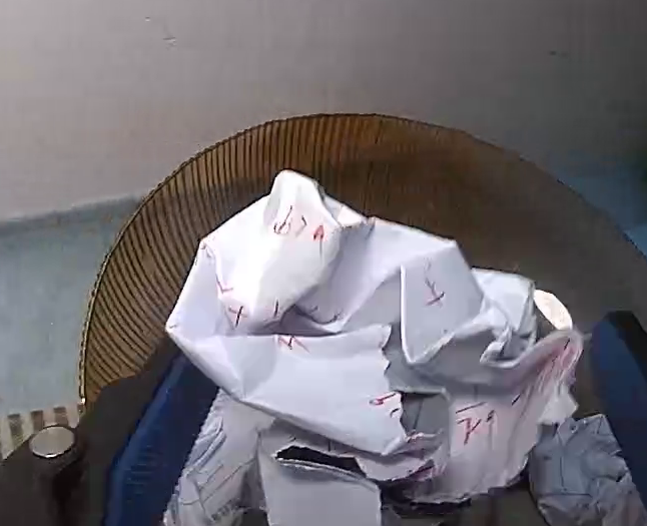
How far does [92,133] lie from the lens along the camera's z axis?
0.782 feet

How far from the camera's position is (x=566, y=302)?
30.1 centimetres

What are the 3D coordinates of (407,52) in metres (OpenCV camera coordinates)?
(0.038, -0.096, 0.268)

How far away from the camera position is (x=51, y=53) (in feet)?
0.655

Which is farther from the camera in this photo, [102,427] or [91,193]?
[91,193]

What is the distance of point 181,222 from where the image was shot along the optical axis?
24.6 centimetres

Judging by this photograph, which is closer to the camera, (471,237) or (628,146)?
(471,237)

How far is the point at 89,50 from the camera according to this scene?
0.672 ft

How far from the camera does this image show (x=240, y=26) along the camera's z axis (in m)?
0.223

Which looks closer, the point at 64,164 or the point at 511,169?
the point at 64,164

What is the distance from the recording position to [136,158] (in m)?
0.259

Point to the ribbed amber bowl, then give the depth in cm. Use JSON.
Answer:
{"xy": [227, 190], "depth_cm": 26.4}

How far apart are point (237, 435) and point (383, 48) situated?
0.175 meters

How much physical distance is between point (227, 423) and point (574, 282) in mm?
200

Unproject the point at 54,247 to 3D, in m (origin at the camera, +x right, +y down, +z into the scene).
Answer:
(-0.127, -0.003, 0.271)

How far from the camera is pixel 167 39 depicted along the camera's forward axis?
0.707 ft

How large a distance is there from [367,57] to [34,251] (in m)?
0.179
